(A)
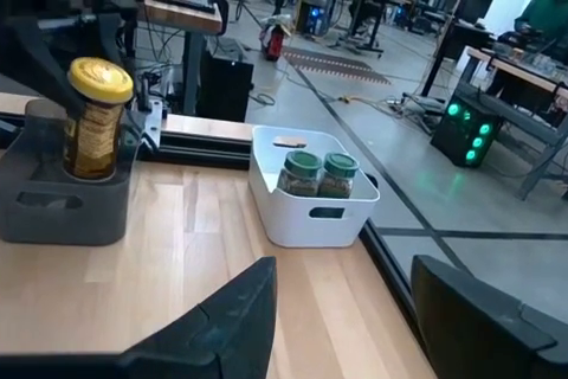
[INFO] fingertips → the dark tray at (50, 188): 35cm
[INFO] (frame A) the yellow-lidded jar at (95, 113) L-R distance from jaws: left: 19cm
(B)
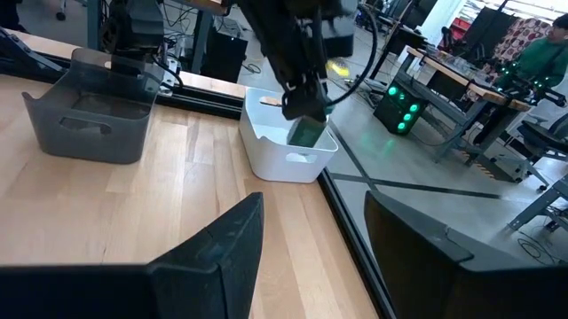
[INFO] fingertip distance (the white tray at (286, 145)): 34cm
